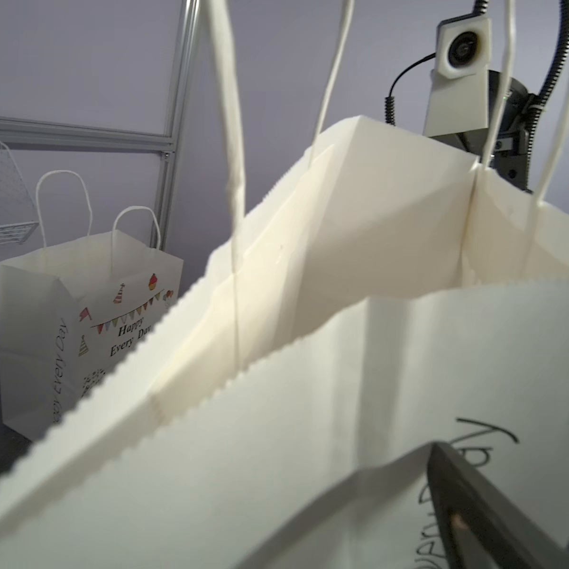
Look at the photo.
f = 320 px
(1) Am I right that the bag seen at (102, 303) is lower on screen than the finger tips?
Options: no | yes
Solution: no
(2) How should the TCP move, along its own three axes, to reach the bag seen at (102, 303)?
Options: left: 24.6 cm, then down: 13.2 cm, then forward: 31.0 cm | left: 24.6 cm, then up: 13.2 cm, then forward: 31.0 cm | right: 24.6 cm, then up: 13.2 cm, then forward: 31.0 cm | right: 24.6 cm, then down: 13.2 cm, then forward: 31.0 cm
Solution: left: 24.6 cm, then down: 13.2 cm, then forward: 31.0 cm
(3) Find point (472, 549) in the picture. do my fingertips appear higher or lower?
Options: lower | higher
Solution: higher
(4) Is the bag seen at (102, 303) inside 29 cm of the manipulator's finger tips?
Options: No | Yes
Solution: No
